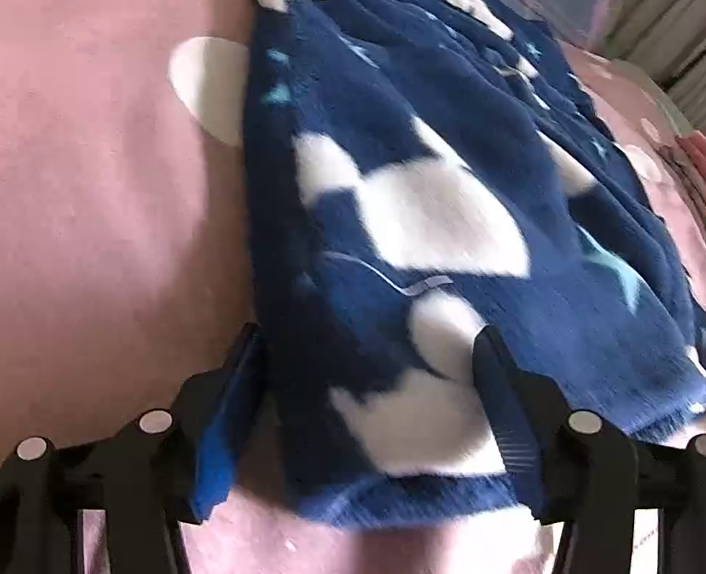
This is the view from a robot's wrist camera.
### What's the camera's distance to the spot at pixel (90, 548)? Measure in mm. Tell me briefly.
The spot at pixel (90, 548) lies at roughly 74 mm from the camera.

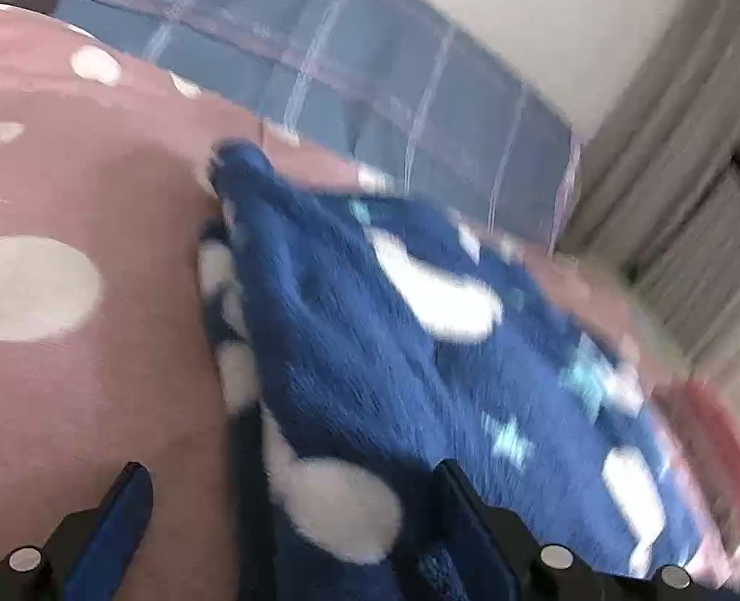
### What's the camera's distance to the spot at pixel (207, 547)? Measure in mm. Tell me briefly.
The spot at pixel (207, 547) lies at roughly 102 mm from the camera.

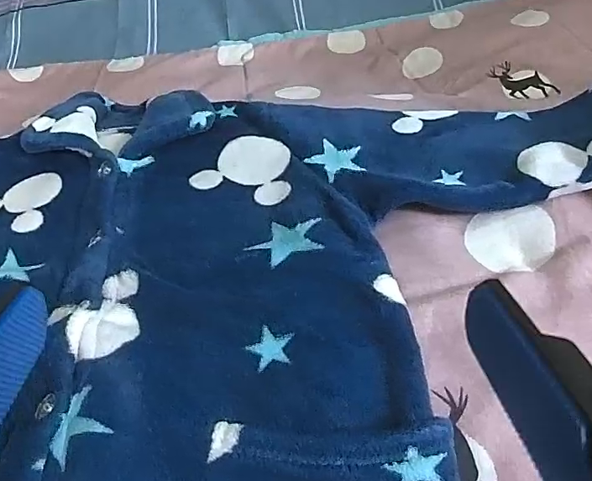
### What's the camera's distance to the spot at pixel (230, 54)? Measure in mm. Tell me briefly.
The spot at pixel (230, 54) lies at roughly 858 mm from the camera.

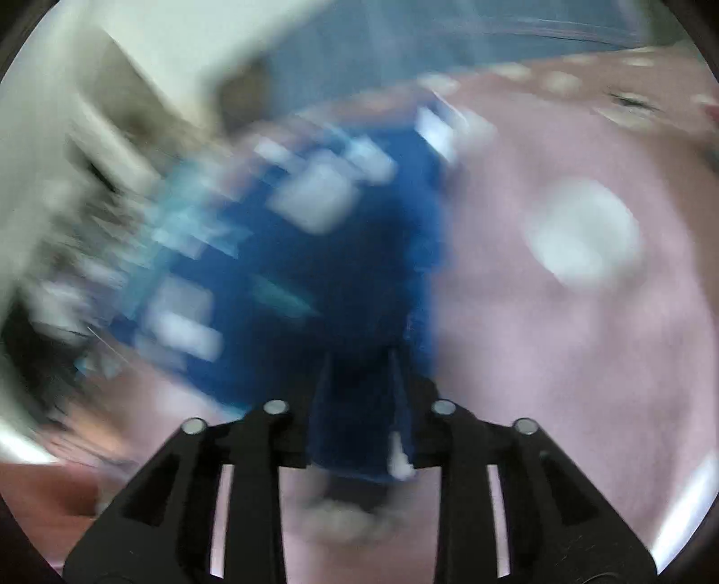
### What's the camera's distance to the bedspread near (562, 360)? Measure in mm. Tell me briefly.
The bedspread near (562, 360) lies at roughly 105 mm from the camera.

